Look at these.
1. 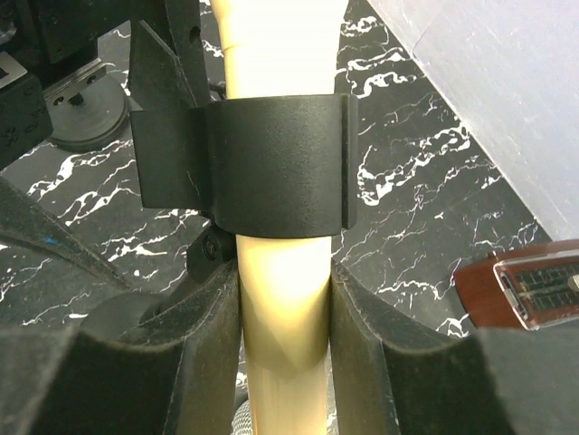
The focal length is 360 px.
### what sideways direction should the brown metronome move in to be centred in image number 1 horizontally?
left

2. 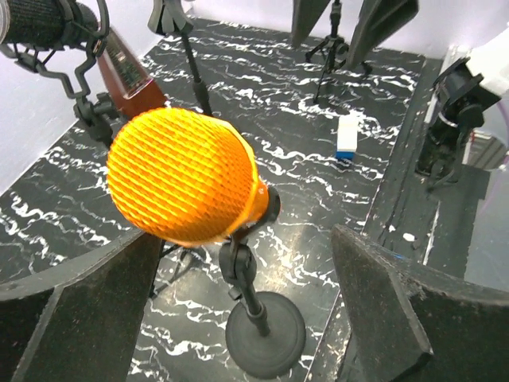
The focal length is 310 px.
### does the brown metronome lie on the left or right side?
left

